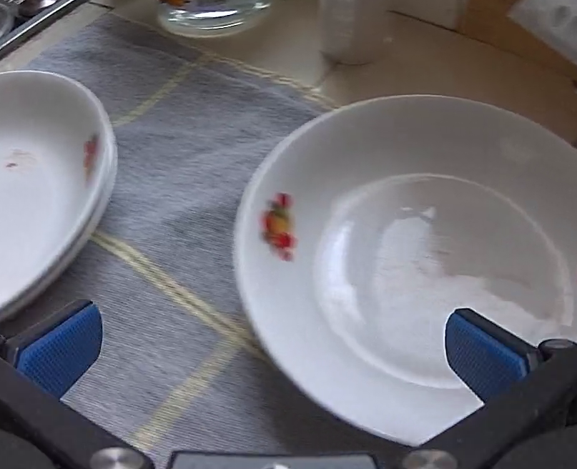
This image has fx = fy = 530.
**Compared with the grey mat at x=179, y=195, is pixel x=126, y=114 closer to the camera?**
no

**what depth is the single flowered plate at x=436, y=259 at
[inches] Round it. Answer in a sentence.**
The distance between the lens and the single flowered plate at x=436, y=259 is 10 in.

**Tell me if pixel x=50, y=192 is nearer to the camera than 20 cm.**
no

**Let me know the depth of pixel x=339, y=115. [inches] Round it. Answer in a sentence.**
From the lens, pixel x=339, y=115 is about 10 in away.

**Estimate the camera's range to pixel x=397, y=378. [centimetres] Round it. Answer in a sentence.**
The z-distance from the camera to pixel x=397, y=378 is 21 cm.

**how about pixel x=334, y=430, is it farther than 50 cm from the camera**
no

